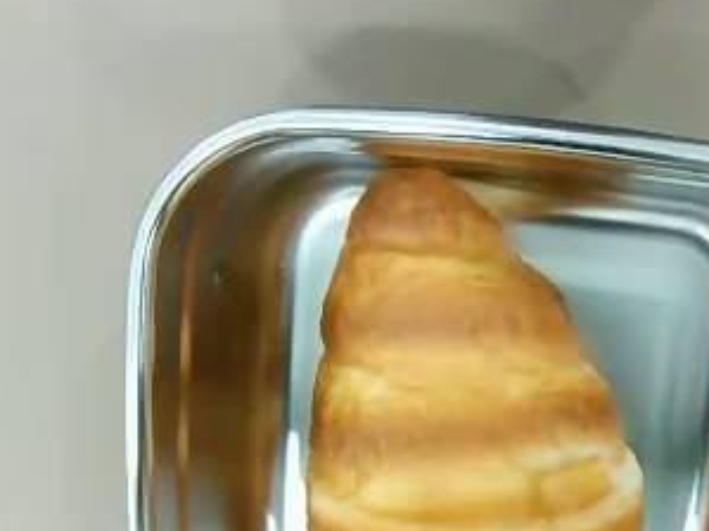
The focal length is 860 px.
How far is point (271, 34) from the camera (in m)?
0.178
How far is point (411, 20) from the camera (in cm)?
17.5
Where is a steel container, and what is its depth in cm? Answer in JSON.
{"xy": [181, 503], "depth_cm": 16.1}
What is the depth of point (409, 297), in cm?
15.8
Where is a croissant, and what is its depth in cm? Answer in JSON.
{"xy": [470, 484], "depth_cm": 15.6}
